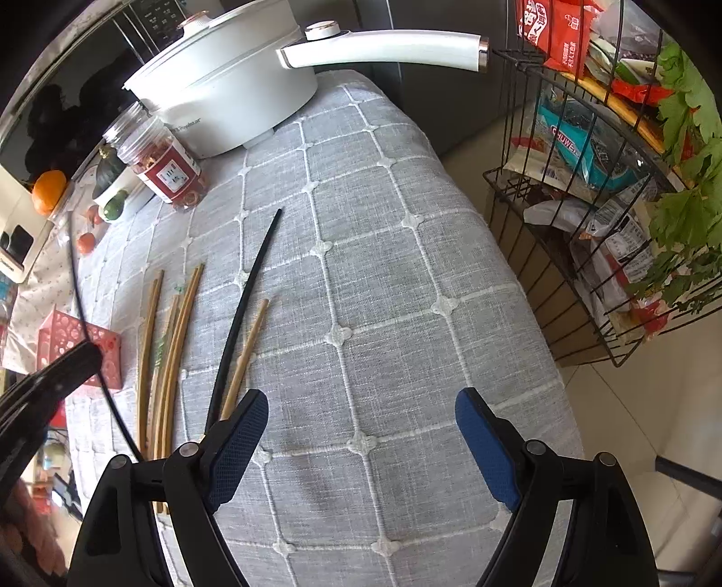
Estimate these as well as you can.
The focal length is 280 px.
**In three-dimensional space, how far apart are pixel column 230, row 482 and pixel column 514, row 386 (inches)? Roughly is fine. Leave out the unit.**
6

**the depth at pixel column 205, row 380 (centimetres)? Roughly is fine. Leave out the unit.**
19

